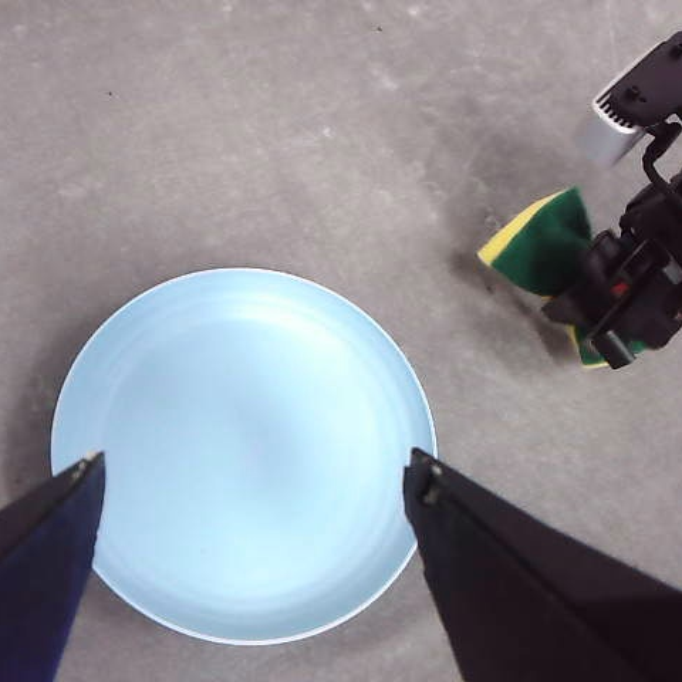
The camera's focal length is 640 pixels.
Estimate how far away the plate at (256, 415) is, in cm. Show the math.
Real size ≈ 20.2 cm
Edge pixels: (203, 637), (276, 273)
Apparent size = √((276 - 203)² + (637 - 273)²) = 371 px
Depth = focal length × real size / apparent size = 640 × 20.2 / 371 = 34.8 cm
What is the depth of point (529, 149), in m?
0.488
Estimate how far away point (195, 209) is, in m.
0.428
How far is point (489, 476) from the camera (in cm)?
37.2
